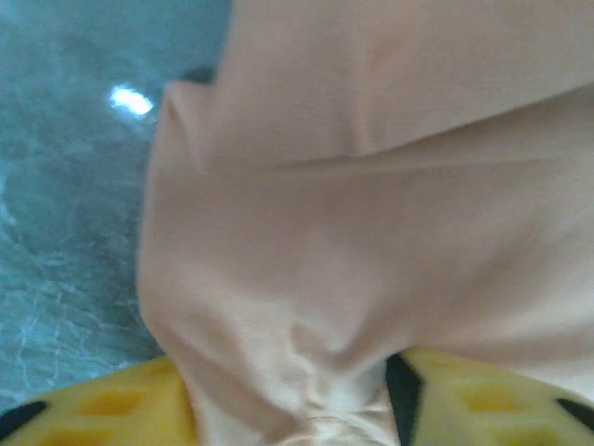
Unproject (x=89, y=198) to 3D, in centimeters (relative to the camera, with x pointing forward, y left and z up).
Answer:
(6.7, 3.8, 0.5)

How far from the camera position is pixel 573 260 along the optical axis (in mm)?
74

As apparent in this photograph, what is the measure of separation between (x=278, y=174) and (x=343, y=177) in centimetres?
1.1

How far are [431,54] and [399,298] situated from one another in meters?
0.05

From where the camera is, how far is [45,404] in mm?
63

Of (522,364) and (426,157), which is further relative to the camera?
(522,364)

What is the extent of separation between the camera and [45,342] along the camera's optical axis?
0.09m

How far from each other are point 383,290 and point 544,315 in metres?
0.04

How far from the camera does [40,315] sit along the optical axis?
8.6 cm

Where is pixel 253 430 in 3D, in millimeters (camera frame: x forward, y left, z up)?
(99, 11, -57)

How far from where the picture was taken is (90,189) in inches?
2.61

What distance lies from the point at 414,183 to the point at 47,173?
0.217ft

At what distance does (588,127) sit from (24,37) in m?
0.09

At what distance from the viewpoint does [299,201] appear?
6.7 cm

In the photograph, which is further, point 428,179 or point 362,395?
point 362,395

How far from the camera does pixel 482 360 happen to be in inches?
3.34

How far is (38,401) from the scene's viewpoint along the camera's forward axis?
63 mm

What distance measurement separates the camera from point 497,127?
2.39 inches

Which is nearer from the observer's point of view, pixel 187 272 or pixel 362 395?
pixel 187 272

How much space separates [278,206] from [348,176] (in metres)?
0.01

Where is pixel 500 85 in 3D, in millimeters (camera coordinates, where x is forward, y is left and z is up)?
(56, -32, 21)
